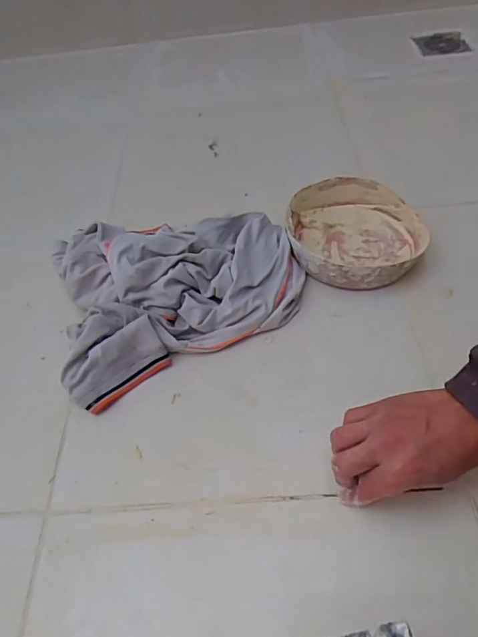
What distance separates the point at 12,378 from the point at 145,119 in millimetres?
584

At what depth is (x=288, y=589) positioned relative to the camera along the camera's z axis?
40.4 centimetres

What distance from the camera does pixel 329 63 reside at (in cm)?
98.5

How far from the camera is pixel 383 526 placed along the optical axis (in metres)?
0.421

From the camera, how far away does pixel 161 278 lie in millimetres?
552

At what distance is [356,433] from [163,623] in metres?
0.227

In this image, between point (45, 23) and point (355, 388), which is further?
point (45, 23)

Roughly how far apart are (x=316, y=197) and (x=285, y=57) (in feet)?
1.692

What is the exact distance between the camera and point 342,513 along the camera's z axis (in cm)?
43.2

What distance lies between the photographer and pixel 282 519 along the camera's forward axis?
435 millimetres

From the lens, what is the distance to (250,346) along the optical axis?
554mm

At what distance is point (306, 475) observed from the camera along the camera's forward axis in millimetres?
457

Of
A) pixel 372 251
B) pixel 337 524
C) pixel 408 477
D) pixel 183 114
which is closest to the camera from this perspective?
pixel 408 477

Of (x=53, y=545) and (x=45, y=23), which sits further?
(x=45, y=23)

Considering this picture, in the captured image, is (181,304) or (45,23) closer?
(181,304)

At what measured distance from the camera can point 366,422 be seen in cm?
40.8

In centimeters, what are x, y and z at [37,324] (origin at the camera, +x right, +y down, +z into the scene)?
(-26.7, 0.8, 61.7)

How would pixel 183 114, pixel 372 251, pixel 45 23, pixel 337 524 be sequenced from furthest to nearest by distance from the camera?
pixel 45 23 > pixel 183 114 > pixel 372 251 > pixel 337 524

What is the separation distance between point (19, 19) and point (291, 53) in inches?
29.41

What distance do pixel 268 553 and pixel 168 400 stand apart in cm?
18.9

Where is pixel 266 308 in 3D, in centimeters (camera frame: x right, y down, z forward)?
(3.2, -1.2, 55.4)

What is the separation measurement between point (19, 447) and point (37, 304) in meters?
0.213

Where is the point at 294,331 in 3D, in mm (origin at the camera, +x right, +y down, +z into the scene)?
(68, 16, 565)
